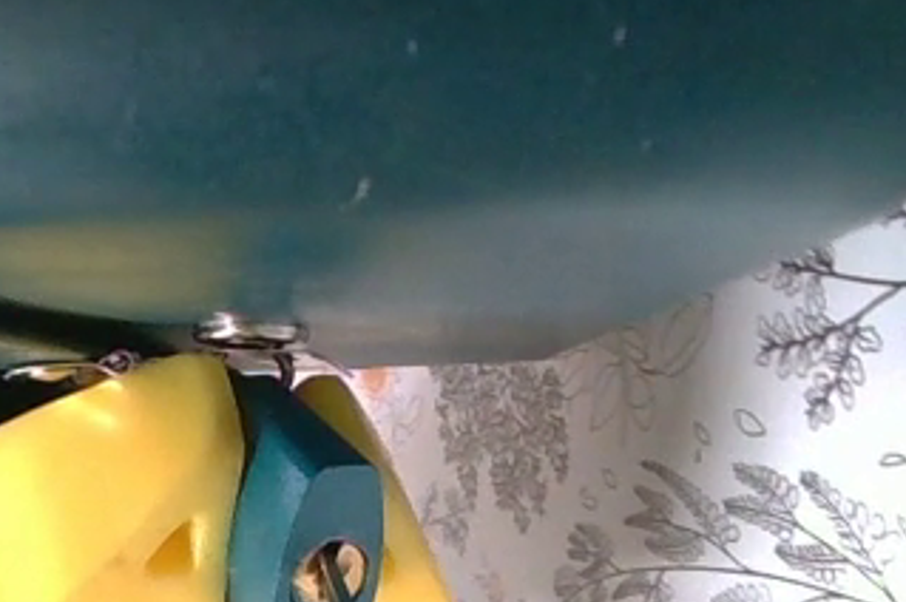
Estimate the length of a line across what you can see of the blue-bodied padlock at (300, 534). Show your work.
Real span ~ 1.5 cm
Edges: (231, 531), (382, 539)
Span in the image = sqrt((382 - 231)**2 + (539 - 531)**2) = 151 px
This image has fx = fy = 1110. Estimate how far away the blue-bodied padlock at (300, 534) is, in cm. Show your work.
Distance from the camera = focal length * real span / span in the image = 1110 * 1.5 / 151 = 11.0 cm
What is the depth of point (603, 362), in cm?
20.4
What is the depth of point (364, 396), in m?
0.37
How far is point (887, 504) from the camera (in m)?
0.13
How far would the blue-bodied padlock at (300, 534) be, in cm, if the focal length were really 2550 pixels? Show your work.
Distance from the camera = focal length * real span / span in the image = 2550 * 1.5 / 151 = 25.3 cm
